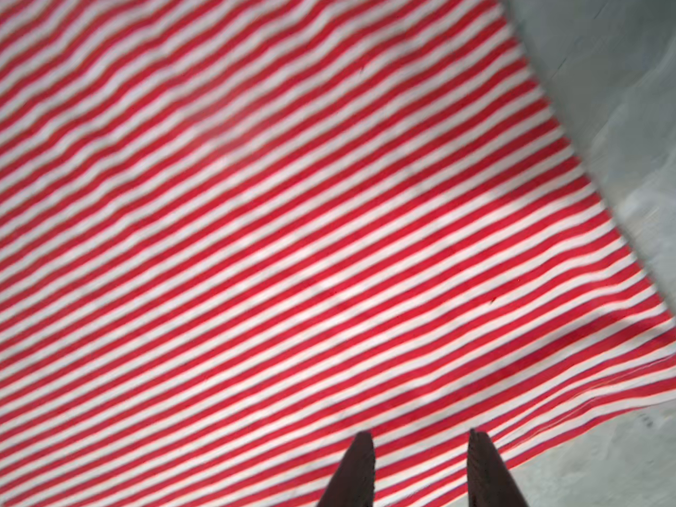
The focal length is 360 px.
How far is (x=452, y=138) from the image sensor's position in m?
0.163

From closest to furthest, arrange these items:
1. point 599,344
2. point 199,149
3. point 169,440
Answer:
point 599,344
point 199,149
point 169,440

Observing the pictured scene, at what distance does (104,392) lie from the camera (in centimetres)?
25.5

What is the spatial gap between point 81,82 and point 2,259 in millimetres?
110

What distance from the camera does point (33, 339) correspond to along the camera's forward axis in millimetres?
260

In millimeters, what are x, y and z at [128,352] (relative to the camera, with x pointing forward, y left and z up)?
(243, 117, -54)

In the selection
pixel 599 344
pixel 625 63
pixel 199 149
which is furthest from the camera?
pixel 199 149

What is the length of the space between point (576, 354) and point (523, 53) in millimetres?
140

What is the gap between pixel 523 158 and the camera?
0.503 feet

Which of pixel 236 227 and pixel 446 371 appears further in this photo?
pixel 236 227

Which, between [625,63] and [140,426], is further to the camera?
[140,426]

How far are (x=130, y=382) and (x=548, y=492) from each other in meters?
0.250

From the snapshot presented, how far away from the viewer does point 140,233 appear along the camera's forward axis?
0.734ft

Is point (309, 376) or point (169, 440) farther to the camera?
point (169, 440)

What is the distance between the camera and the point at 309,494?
22.6 cm

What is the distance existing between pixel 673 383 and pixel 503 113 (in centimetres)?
15.4

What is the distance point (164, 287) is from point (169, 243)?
0.024 metres

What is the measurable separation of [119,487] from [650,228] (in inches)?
13.44

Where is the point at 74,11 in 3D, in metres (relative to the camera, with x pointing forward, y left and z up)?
(0.210, 0.126, 0.113)

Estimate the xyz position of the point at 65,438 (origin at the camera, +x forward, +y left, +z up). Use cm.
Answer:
(27.1, 16.4, -10.8)

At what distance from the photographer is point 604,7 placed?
0.133 meters

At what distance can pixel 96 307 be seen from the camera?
24.3 cm

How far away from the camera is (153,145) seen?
21.1cm
